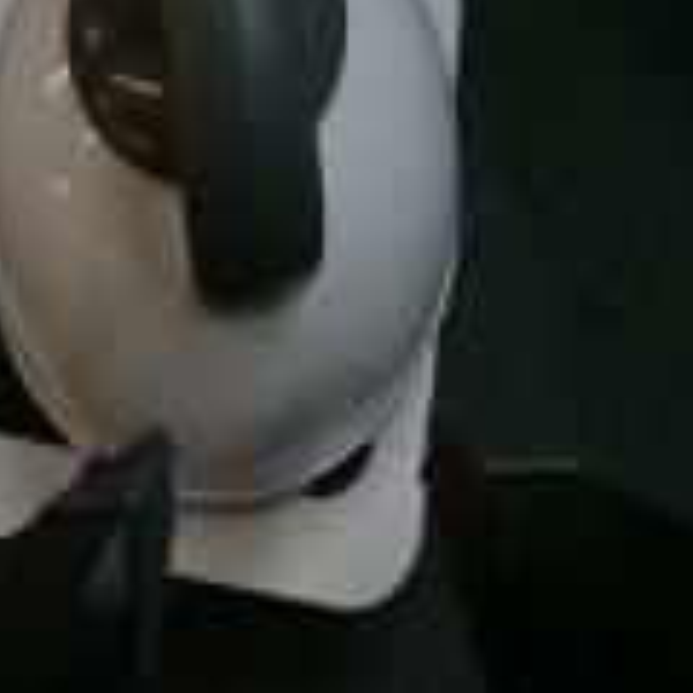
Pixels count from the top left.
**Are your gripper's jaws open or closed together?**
open, spread apart

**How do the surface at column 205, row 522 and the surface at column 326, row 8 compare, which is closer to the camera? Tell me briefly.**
The surface at column 326, row 8 is nearer the lens.

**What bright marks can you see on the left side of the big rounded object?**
short shiny light reflections

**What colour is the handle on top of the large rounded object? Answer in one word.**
black

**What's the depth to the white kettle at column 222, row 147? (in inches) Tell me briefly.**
Somewhere near 5.9 inches.

